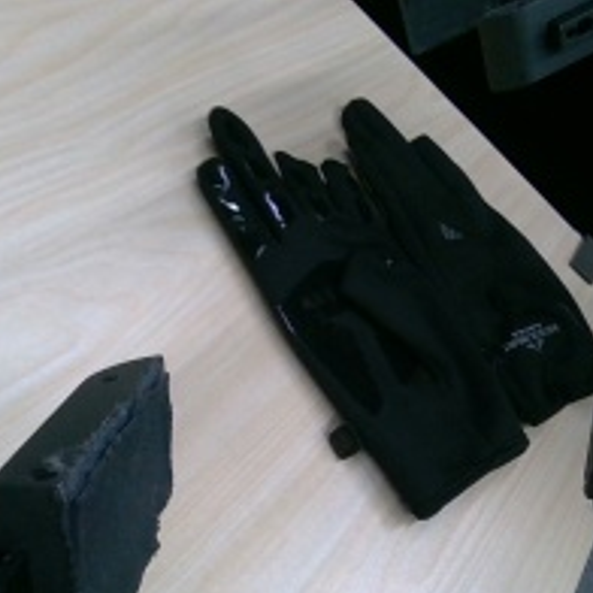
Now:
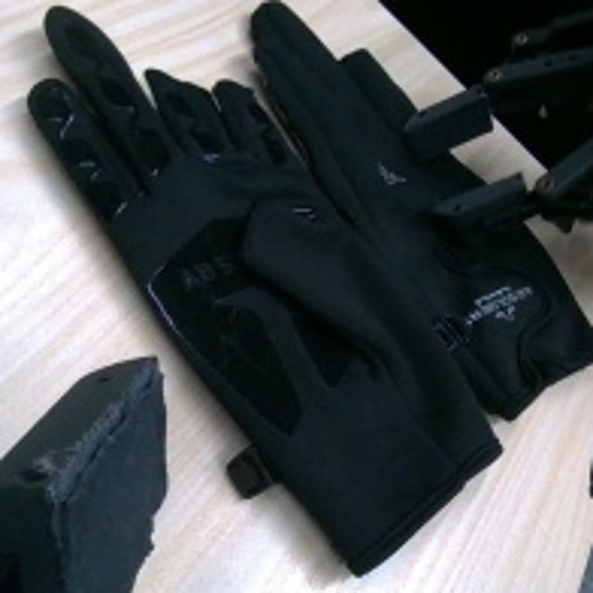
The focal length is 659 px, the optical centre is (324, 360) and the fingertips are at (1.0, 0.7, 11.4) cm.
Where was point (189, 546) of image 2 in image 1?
[301, 488]
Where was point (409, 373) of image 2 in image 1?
[460, 380]
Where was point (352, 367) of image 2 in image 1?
[417, 373]
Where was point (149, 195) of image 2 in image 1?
[279, 242]
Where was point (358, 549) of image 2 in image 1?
[420, 499]
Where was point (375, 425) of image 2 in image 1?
[434, 415]
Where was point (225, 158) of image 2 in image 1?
[330, 217]
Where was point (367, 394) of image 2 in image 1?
[429, 393]
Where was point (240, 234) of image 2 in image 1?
[340, 273]
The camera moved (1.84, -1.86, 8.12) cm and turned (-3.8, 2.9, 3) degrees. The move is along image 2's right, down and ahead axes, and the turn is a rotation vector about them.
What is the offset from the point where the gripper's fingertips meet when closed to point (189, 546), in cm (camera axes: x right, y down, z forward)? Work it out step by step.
In image 1: (301, 488)
Lens distortion: small
Without the rotation = (301, 488) rotated by (3.8, -2.9, -3) degrees = (273, 445)
Disparity in y = 445 - 546 = -101 px
Pixels from centre = 445 - 360 = 85 px
Depth = (focal length * move down - pixels from centre * move ahead) / disparity = (659 * (-1.86) - 85 * 8.12) / (-101) = (-1225.74 - 690.2) / (-101) = -1915.94 / (-101) = 19.0 cm
Right of the camera = (x - centre x) * depth / focal length = (189 - 324) * 19.0 / 659 = -3.9 cm
Down from the camera = (y - centre y) * depth / focal length = (546 - 360) * 19.0 / 659 = 5.4 cm
From the fingertips = (right, down, depth) - fingertips = (-3.9, 5.4, 19.0) - (1.0, 0.7, 11.4) = (-4.9, 4.7, 7.6) cm
Between the fingers? no
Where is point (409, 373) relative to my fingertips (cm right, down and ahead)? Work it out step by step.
In image 1: (460, 380)
Lens distortion: small
Without the rotation = (460, 380) rotated by (3.8, -2.9, -3) degrees = (425, 330)
Disparity in y = 330 - 373 = -43 px
Pixels from centre = 330 - 360 = -30 px
Depth = (focal length * move down - pixels from centre * move ahead) / disparity = (659 * (-1.86) - (-30) * 8.12) / (-43) = (-1225.74 - (-243.6)) / (-43) = -982.14 / (-43) = 22.8 cm
Right of the camera = (x - centre x) * depth / focal length = (409 - 324) * 22.8 / 659 = 2.9 cm
Down from the camera = (y - centre y) * depth / focal length = (373 - 360) * 22.8 / 659 = 0.4 cm
From the fingertips = (right, down, depth) - fingertips = (2.9, 0.4, 22.8) - (1.0, 0.7, 11.4) = (1.9, -0.3, 11.4) cm
Between the fingers? no
